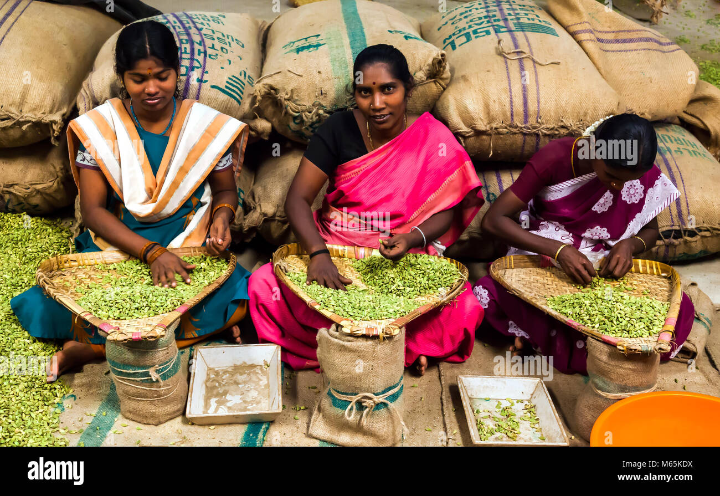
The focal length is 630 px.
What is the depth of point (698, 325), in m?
2.902
